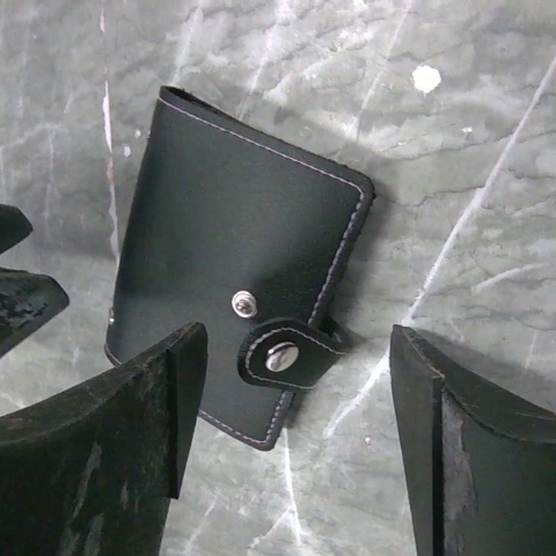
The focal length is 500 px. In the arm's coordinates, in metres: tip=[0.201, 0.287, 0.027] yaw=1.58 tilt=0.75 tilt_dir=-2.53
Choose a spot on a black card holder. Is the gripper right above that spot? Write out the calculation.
Black card holder: pixel (248, 209)
Going straight down, the gripper lands at: (297, 338)
Error right in the image ≈ -0.019 m
Error up in the image ≈ 0.036 m
Image right, in the arm's axes = (cos(yaw), sin(yaw)) = (cos(1.58), sin(1.58)) = (-0.009, 1.000)
Image up, in the arm's axes = (-sin(yaw), cos(yaw)) = (-1.000, -0.009)
Move = error right × image right + error up × image up = -0.019 × (-0.009, 1.000) + 0.036 × (-1.000, -0.009) = (-0.036, -0.019) m
New position = tip + move = (0.201, 0.287) + (-0.036, -0.019) = (0.165, 0.268) m
Length of the move = √((-0.036)² + (-0.019)²) = 0.041 m
Lined up (within 0.02 m)? 0.041 ≥ 0.02, so no
